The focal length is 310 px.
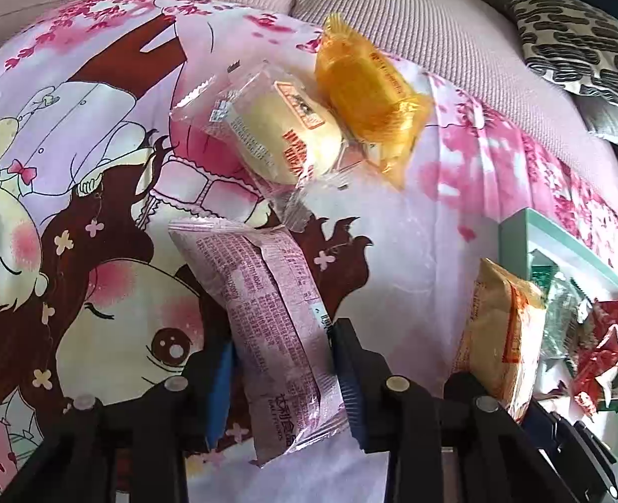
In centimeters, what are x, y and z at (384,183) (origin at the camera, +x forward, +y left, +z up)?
(19.0, -4.9, 4.4)

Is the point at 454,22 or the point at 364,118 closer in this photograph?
the point at 364,118

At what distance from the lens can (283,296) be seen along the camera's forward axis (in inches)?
4.29

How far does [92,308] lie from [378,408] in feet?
0.45

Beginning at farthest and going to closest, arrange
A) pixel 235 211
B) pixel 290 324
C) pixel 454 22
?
pixel 454 22
pixel 235 211
pixel 290 324

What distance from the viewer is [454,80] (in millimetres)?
281

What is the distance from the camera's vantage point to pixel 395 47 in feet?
0.91

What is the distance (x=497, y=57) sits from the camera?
1.029 feet

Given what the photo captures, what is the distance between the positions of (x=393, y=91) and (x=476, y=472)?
0.578ft

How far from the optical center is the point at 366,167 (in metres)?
0.19

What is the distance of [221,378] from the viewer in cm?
8.5

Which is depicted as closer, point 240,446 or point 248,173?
point 240,446

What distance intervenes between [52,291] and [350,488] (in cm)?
19.0

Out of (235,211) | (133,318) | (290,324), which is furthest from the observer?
(235,211)

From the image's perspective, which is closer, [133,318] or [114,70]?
[133,318]

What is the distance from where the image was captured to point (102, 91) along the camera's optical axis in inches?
5.96

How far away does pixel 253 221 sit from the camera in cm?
16.0

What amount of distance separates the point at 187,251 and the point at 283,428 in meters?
0.08

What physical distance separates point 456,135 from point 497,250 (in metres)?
0.10

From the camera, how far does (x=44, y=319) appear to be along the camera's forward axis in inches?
4.49

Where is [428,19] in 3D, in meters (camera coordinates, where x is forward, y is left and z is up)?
(0.304, -0.170, 0.309)

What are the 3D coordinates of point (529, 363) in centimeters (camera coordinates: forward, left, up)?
(10.6, -10.1, -5.0)

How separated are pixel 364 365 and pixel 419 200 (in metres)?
0.14
